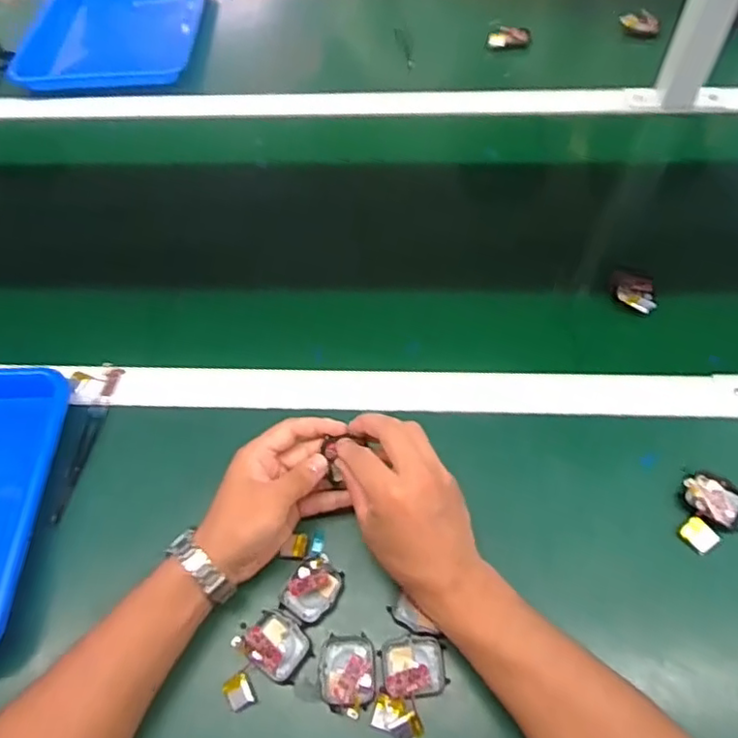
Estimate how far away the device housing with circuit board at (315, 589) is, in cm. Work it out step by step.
Opposite edges: (327, 557), (285, 609)
Actual size ~ 5.1 cm
Apparent size = sqrt((327 - 285)**2 + (609 - 557)**2) = 67 px
Focal length ~ 610 px
Depth = focal length * actual size / apparent size = 610 * 5.1 / 67 = 46.4 cm
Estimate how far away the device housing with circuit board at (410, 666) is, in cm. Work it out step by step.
Opposite edges: (381, 667), (445, 667)
Actual size ~ 4.5 cm
Apparent size = 445 - 381 = 64 px
Depth = focal length * actual size / apparent size = 610 * 4.5 / 64 = 42.9 cm
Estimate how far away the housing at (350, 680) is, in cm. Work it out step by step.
Opposite edges: (350, 635), (350, 716)
Actual size ~ 5.8 cm
Apparent size = 716 - 635 = 81 px
Depth = focal length * actual size / apparent size = 610 * 5.8 / 81 = 43.7 cm
